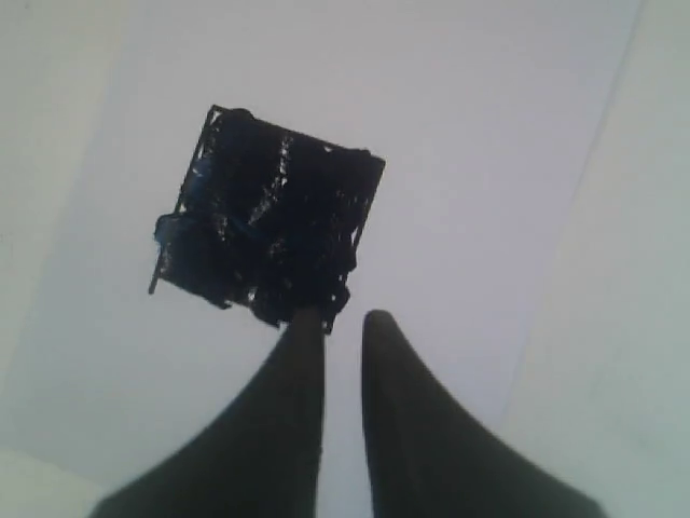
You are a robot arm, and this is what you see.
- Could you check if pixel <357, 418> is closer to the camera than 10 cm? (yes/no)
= No.
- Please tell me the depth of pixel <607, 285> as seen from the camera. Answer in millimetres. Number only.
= 223
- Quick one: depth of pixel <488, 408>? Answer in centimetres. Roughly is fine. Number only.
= 22
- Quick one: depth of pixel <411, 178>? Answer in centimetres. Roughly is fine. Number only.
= 24
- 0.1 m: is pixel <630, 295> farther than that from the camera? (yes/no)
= Yes.
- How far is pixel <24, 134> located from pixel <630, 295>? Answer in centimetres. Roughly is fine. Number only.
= 29
